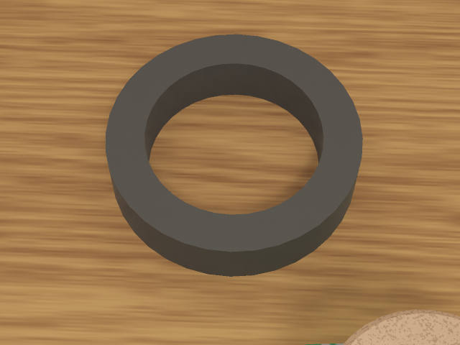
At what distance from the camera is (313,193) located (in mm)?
374

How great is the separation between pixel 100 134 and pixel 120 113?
0.089 feet

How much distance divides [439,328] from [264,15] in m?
0.23

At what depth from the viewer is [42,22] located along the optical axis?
1.476 feet

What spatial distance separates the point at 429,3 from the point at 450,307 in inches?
6.39

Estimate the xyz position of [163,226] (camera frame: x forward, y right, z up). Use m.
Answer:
(0.366, -0.027, -0.021)

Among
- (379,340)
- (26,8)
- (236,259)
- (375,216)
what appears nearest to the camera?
(379,340)

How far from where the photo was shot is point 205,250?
0.36 metres

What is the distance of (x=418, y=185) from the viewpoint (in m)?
0.40

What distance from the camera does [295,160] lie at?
0.41 m

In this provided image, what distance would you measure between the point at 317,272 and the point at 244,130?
0.08 meters

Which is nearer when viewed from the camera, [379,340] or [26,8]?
[379,340]

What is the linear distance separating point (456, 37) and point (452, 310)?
143mm

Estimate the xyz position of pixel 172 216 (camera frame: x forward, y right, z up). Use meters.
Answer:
(0.368, -0.023, -0.018)

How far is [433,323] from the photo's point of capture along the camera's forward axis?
268mm

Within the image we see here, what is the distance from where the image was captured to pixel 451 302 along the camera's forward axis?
375mm

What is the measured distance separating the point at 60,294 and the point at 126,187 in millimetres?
52

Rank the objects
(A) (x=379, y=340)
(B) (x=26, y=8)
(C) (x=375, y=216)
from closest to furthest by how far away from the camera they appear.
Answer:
(A) (x=379, y=340), (C) (x=375, y=216), (B) (x=26, y=8)

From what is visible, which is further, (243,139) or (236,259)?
(243,139)

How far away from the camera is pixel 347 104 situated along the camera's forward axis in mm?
396

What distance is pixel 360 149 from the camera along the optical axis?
38.4 centimetres

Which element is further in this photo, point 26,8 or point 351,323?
point 26,8

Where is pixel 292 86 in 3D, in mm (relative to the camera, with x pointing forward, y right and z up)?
(405, 28, 38)
